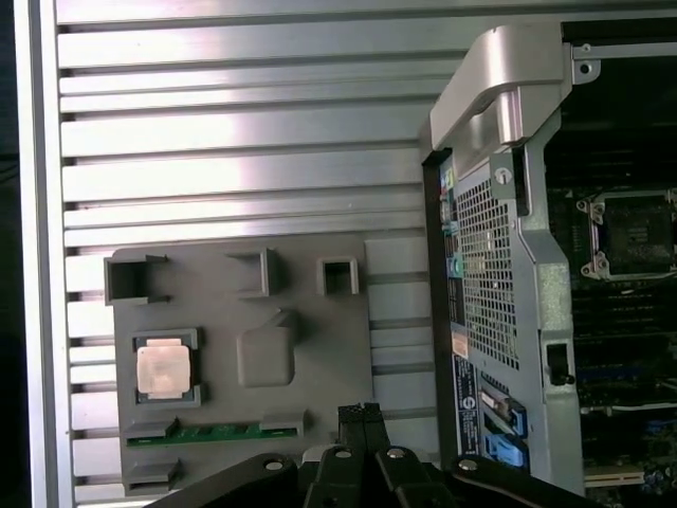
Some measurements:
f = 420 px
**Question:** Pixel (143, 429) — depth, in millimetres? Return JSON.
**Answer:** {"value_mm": 338}

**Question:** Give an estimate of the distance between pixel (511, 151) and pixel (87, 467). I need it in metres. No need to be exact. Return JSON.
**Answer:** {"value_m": 0.41}

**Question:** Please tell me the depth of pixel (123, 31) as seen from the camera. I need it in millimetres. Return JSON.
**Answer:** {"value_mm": 373}

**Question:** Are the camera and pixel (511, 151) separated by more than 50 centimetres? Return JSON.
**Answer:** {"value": false}

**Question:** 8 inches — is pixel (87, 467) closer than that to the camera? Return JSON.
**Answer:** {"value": false}

